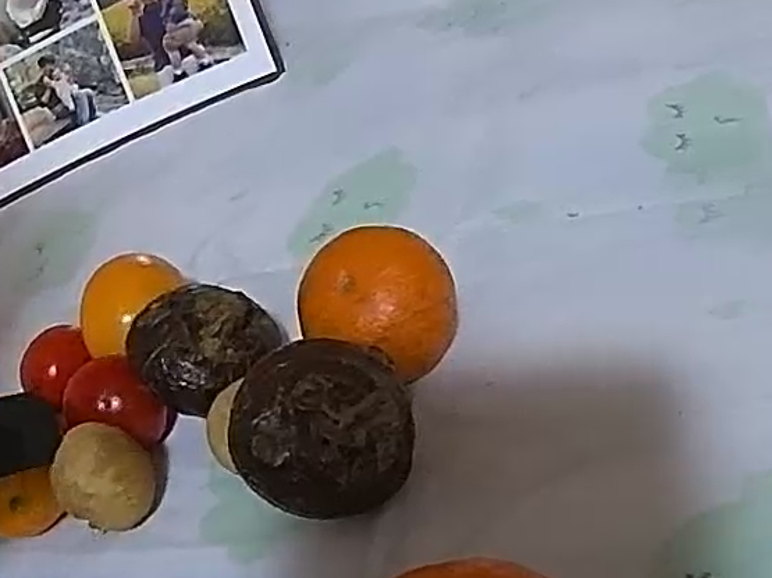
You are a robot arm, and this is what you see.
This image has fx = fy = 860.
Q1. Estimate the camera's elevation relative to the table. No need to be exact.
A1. 0.14 m

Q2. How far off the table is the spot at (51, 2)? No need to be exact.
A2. 0.09 m

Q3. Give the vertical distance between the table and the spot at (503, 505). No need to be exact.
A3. 0.00 m

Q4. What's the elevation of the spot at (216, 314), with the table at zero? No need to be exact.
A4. 0.03 m

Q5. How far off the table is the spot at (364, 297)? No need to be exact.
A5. 0.03 m

